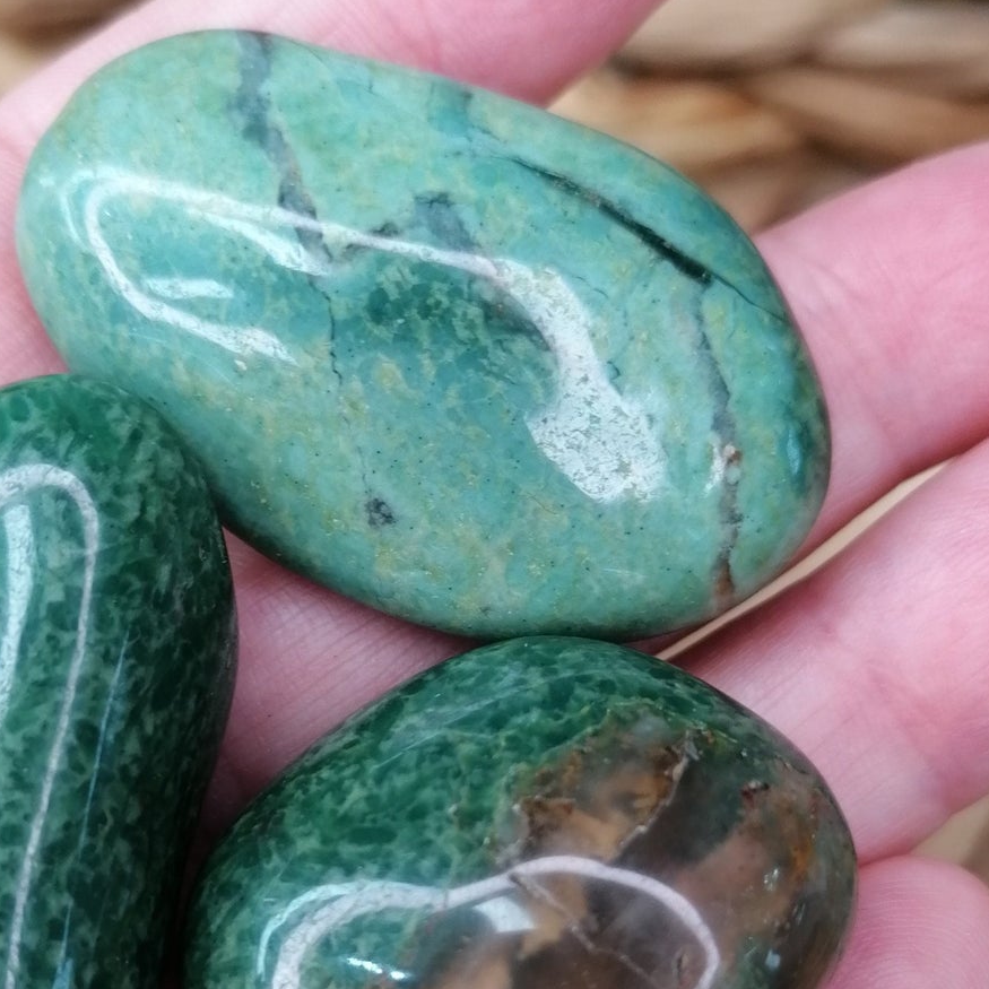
Estimate, in the real 3D scene, the distance from the teal green stone @ (430, 332) to the green stone with brown inclusion @ (497, 966). Approximately 1.7 in.
Give me the range from the camera to the green stone with brown inclusion @ (497, 966). Approximately 6.2 in.
The teal green stone @ (430, 332) is how far from the camera? Approximately 6.8 in.
Roughly how far is the spot at pixel (226, 922) from the spot at pixel (392, 864) in the actual scene? Approximately 0.5 in.
how far the spot at pixel (130, 951) from the spot at pixel (373, 478) Approximately 1.4 in.
Find the distance between the spot at pixel (373, 478) and the camera. Approximately 6.8 in.
